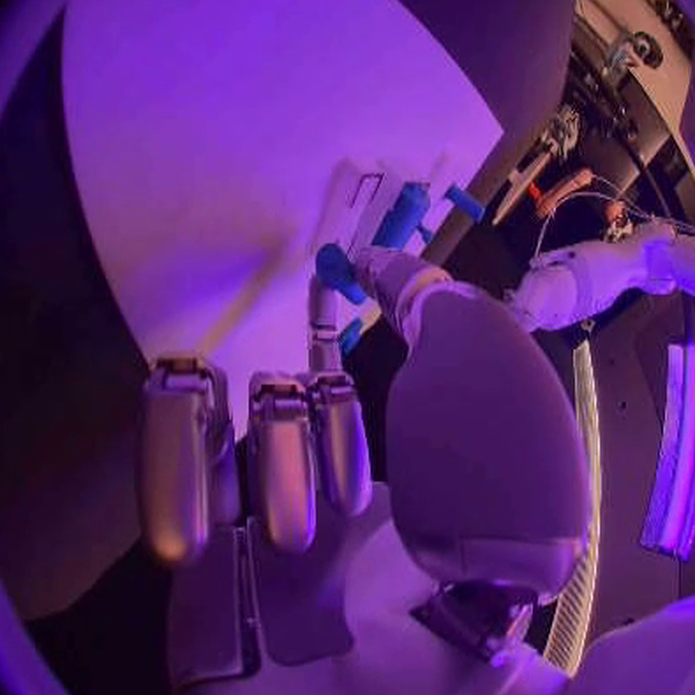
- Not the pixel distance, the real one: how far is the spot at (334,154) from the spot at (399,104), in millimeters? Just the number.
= 43
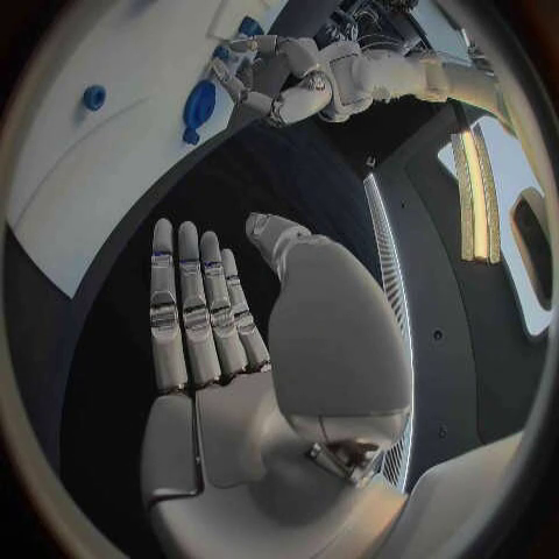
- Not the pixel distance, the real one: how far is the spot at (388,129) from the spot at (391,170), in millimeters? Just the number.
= 661
